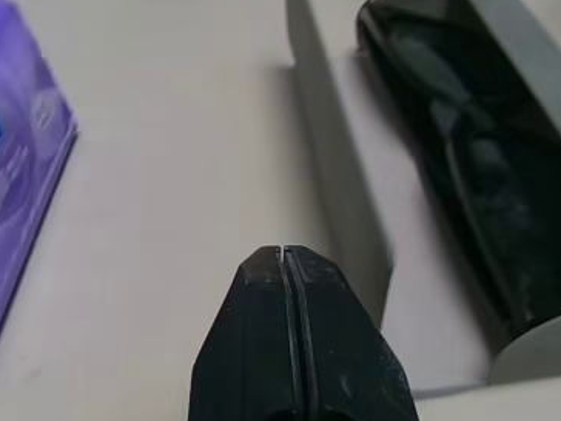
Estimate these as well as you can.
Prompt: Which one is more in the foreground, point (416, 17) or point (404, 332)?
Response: point (404, 332)

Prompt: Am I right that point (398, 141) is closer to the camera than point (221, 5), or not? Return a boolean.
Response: True

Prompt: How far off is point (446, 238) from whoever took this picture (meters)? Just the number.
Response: 0.175

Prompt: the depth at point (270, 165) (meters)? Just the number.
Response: 0.211

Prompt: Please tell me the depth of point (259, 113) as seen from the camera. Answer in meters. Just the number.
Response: 0.233

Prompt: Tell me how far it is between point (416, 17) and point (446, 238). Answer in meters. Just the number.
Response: 0.090

